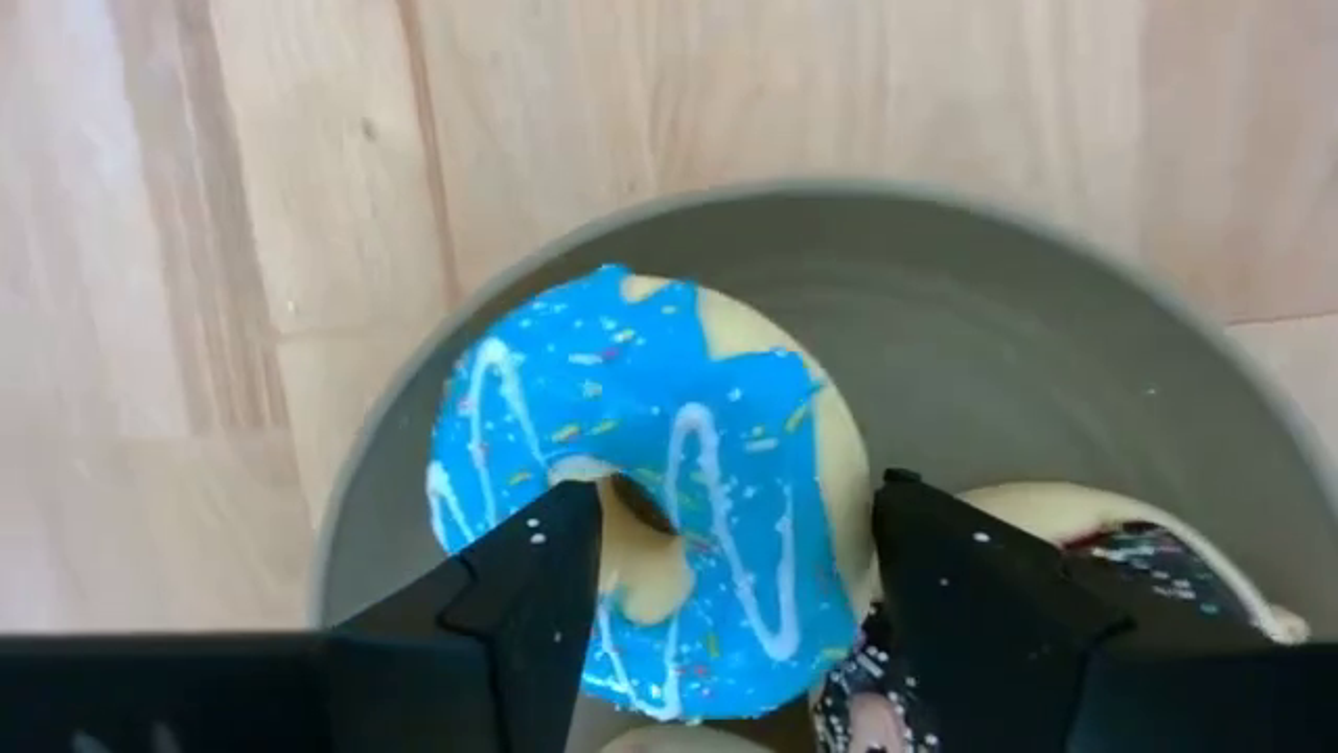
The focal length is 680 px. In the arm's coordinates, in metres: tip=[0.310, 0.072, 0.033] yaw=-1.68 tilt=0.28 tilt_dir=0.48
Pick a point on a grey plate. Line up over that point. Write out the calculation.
Grey plate: pixel (1025, 367)
Going straight down, the gripper lands at: (737, 492)
Error right in the image: about 0.053 m
Error up in the image: about 0.017 m
Image right, in the arm's axes = (cos(yaw), sin(yaw)) = (cos(-1.68), sin(-1.68)) = (-0.109, -0.994)
Image up, in the arm's axes = (-sin(yaw), cos(yaw)) = (0.994, -0.109)
Move = error right * image right + error up * image up = 0.053 * (-0.109, -0.994) + 0.017 * (0.994, -0.109) = (0.011, -0.055) m
New position = tip + move = (0.310, 0.072) + (0.011, -0.055) = (0.321, 0.017) m
Length of the move = sqrt(0.011^2 + (-0.055)^2) = 0.056 m
Already lined up (within 0.02 m)? 0.056 >= 0.02, so no
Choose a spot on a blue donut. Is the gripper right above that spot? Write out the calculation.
Blue donut: pixel (592, 379)
Going straight down, the gripper lands at: (737, 492)
Error right in the image: about -0.021 m
Error up in the image: about 0.019 m
Image right, in the arm's axes = (cos(yaw), sin(yaw)) = (cos(-1.68), sin(-1.68)) = (-0.109, -0.994)
Image up, in the arm's axes = (-sin(yaw), cos(yaw)) = (0.994, -0.109)
Move = error right * image right + error up * image up = -0.021 * (-0.109, -0.994) + 0.019 * (0.994, -0.109) = (0.021, 0.019) m
New position = tip + move = (0.310, 0.072) + (0.021, 0.019) = (0.331, 0.091) m
Length of the move = sqrt(0.021^2 + 0.019^2) = 0.028 m
Lined up (within 0.02 m)? 0.028 >= 0.02, so no
